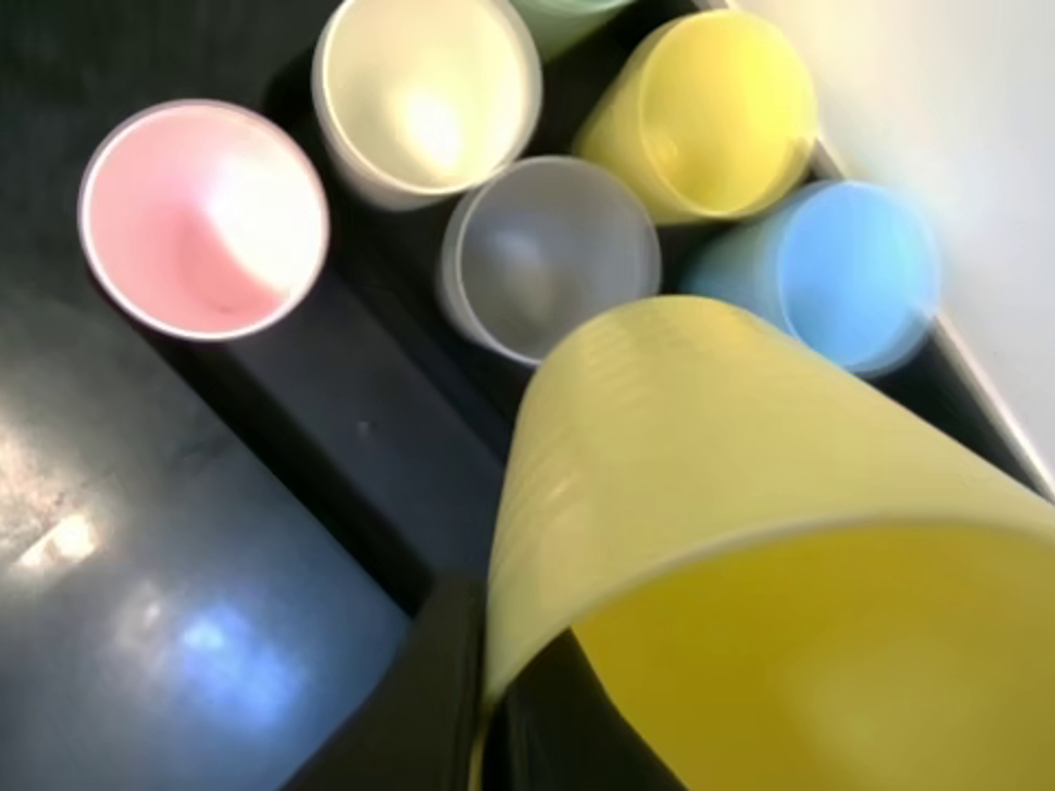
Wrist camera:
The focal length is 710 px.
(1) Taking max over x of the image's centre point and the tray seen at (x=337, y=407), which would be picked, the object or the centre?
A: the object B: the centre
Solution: B
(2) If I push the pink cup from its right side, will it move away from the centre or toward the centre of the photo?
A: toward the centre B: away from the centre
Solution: B
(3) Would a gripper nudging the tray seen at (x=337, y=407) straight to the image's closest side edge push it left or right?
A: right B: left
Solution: B
